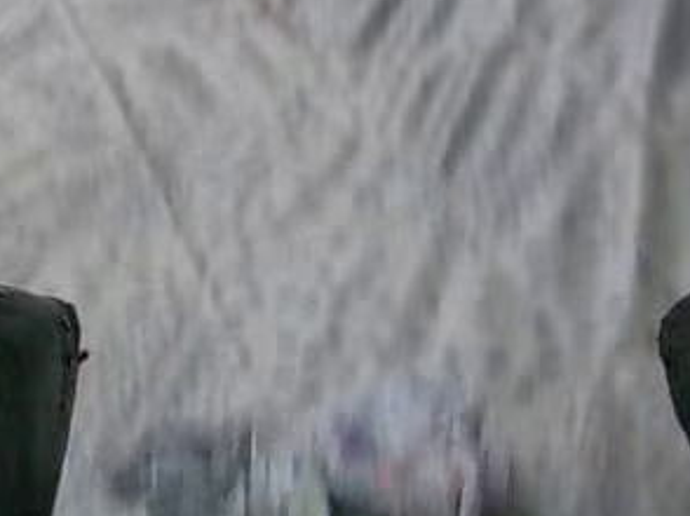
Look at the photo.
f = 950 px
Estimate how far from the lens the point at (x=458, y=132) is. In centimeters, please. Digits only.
41.4

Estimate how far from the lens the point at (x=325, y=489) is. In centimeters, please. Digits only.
24.3

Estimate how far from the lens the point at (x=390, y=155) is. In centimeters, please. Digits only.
40.7

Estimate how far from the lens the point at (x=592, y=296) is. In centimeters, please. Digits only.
33.4

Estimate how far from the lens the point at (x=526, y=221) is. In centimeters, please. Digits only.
36.7

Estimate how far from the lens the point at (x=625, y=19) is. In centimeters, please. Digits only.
46.8

